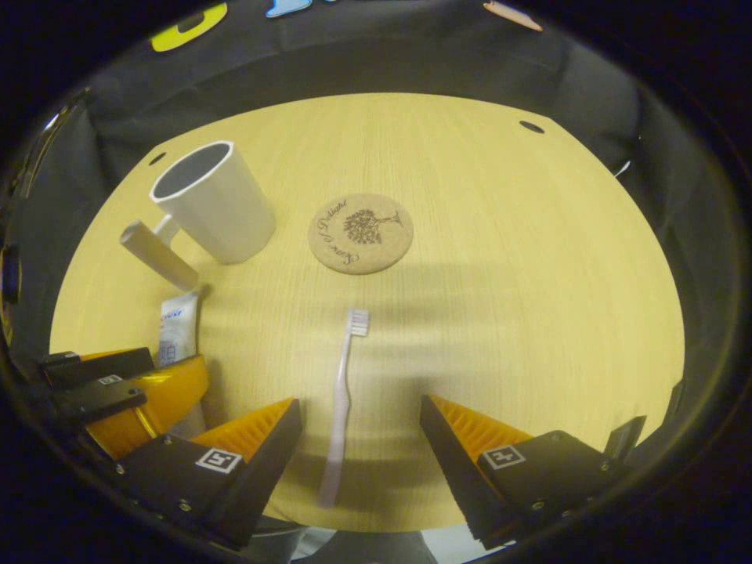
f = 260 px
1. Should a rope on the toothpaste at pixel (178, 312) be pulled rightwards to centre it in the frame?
yes
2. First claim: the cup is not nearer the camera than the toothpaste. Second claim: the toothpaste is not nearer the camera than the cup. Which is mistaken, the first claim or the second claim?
the first claim
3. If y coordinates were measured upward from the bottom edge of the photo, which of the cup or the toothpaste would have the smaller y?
the toothpaste
